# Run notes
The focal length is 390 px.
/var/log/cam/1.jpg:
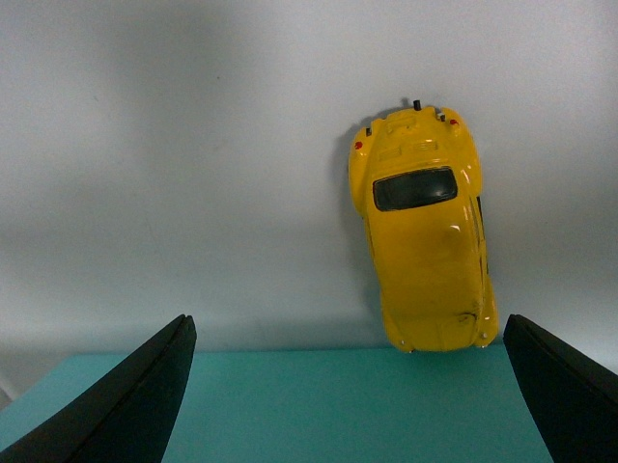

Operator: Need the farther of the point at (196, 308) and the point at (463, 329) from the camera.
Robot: The point at (196, 308).
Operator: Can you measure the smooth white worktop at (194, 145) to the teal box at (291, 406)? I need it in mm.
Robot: 121 millimetres.
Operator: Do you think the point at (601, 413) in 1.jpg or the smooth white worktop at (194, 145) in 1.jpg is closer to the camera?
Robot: The point at (601, 413) in 1.jpg.
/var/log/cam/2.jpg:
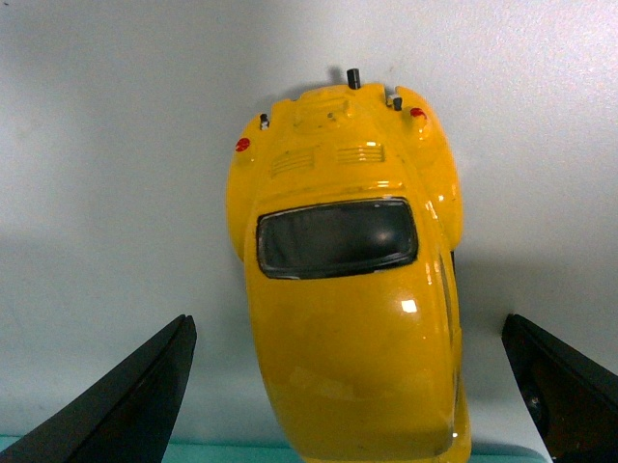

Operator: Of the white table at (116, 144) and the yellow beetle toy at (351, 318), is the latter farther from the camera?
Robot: No.
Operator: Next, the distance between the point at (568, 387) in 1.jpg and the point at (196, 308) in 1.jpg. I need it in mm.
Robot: 177 millimetres.
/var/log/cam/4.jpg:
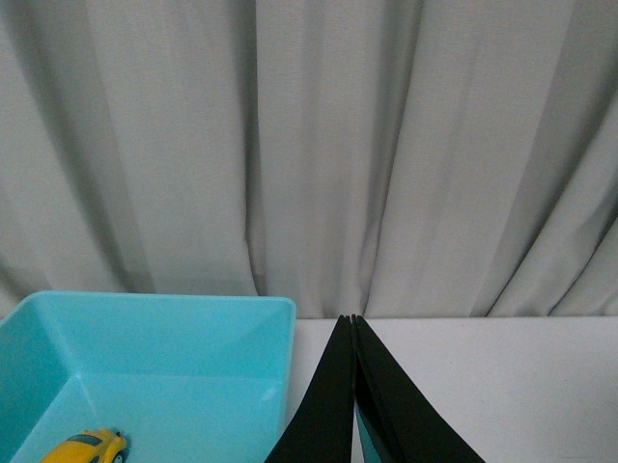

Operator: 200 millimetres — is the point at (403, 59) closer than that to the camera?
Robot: No.
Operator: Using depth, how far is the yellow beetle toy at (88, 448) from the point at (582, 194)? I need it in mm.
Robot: 472 millimetres.
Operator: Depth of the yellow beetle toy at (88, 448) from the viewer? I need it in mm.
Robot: 283 millimetres.
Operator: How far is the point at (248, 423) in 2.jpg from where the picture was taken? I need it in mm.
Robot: 122 millimetres.
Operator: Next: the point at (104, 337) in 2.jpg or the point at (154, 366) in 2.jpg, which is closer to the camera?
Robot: The point at (154, 366) in 2.jpg.
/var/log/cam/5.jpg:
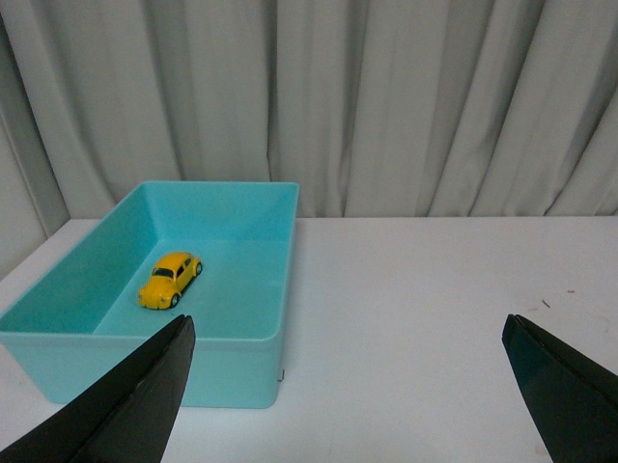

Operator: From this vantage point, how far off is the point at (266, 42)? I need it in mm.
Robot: 515 millimetres.
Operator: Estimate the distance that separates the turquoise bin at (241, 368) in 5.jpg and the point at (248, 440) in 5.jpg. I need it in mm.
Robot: 74 millimetres.
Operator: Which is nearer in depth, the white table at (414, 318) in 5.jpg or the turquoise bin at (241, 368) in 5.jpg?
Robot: The turquoise bin.
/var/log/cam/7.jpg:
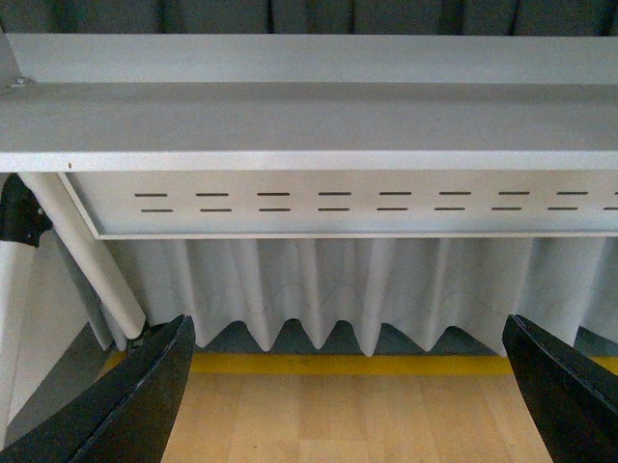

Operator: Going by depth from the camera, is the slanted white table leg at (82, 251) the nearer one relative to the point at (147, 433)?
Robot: No.
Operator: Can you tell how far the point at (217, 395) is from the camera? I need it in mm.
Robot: 725 millimetres.
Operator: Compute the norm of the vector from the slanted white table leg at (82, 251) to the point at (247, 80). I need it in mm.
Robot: 338 millimetres.
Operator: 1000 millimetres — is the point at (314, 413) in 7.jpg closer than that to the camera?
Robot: Yes.
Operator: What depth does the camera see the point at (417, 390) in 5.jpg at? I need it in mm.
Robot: 386 millimetres.
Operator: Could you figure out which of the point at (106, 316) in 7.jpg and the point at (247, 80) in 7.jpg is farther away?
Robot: The point at (106, 316) in 7.jpg.
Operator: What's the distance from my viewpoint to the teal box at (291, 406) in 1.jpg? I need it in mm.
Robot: 167 millimetres.
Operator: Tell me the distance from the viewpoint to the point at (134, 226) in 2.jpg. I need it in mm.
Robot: 102 millimetres.
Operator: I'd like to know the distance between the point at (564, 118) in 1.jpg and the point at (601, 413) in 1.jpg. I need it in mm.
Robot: 98 millimetres.
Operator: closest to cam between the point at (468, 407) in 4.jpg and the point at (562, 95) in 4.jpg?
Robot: The point at (562, 95) in 4.jpg.
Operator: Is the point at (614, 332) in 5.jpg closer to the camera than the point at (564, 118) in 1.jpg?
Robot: No.
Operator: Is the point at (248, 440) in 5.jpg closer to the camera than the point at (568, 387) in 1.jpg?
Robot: No.
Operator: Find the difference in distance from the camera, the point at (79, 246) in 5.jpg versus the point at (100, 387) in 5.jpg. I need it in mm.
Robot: 339 millimetres.
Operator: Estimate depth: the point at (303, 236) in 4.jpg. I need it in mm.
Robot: 389 millimetres.
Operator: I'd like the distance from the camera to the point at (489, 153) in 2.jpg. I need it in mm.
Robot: 83 millimetres.
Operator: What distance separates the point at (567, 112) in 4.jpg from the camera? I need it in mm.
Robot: 332 millimetres.
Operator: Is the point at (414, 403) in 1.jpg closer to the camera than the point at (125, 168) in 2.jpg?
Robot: No.
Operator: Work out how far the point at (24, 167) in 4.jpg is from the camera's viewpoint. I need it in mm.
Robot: 330 millimetres.
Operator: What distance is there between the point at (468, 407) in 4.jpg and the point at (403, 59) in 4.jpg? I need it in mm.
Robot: 329 millimetres.
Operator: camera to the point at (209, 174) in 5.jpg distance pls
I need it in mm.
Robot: 613 millimetres.
